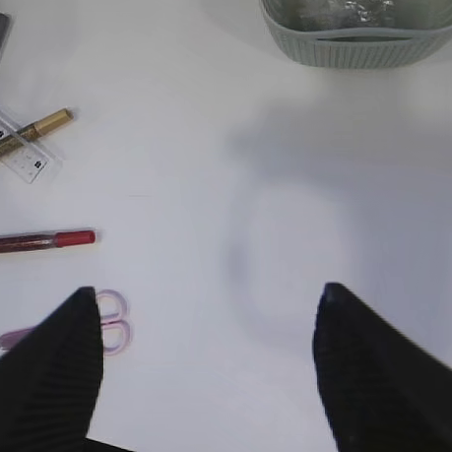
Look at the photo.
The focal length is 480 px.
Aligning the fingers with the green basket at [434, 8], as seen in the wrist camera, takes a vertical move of 5.0 centimetres up.
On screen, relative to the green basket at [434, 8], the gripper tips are lower.
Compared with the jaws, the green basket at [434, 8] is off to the right.
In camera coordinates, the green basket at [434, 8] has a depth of 38.5 centimetres.
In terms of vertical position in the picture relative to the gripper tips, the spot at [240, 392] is further down.
